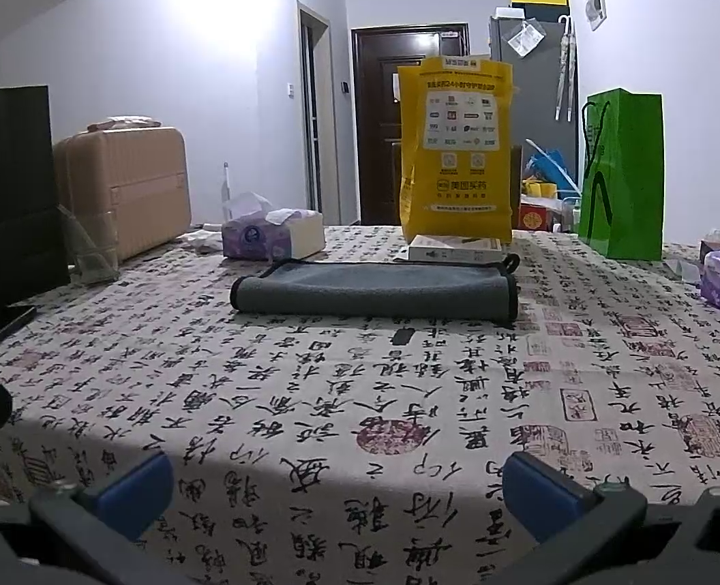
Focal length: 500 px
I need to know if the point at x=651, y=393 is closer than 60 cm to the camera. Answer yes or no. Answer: Yes.
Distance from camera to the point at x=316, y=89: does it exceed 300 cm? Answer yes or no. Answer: Yes.
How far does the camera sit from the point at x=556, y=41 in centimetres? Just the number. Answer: 288
